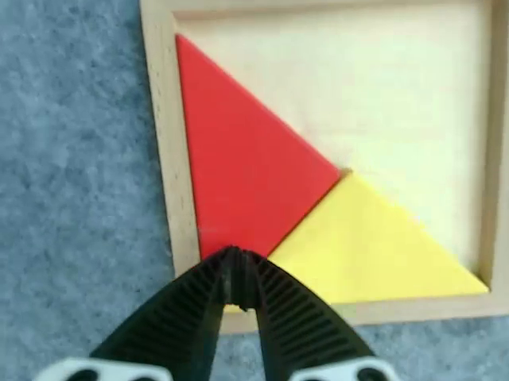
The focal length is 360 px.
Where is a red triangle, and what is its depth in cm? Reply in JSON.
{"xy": [242, 166], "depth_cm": 11.5}
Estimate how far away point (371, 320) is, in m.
0.129
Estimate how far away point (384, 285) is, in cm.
12.5
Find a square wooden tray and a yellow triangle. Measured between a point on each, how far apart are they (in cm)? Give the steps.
Square wooden tray: at (163, 142), depth ≈ 11.4 cm
Yellow triangle: at (371, 251), depth ≈ 12.2 cm
Offset across the image ≈ 7.7 cm
Depth offset = 12.2 - 11.4 = 0.8 cm
Straight-line distance = √(offset across the image² + depth offset²) = √(7.7² + 0.8²) = 7.7 cm
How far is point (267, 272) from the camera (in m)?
0.106
